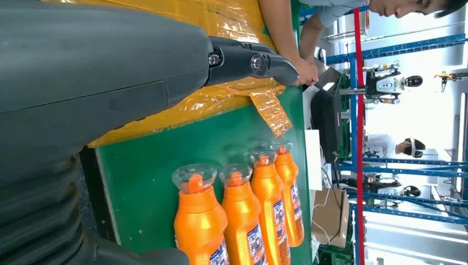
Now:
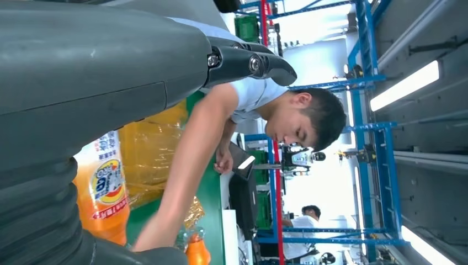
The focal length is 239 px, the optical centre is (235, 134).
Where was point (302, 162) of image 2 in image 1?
[390, 89]
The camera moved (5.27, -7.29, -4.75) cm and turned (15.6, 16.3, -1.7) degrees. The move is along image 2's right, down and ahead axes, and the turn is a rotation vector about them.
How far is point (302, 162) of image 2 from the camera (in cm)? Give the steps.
In image 1: (390, 89)
Lens distortion: small
Corrected for the turn = (390, 89) rotated by (-15.6, -16.3, 1.7) degrees = (305, 160)
Parallax in x = 305 - 302 = 3 px, too small to triangulate
Depth ≈ 413.9 cm
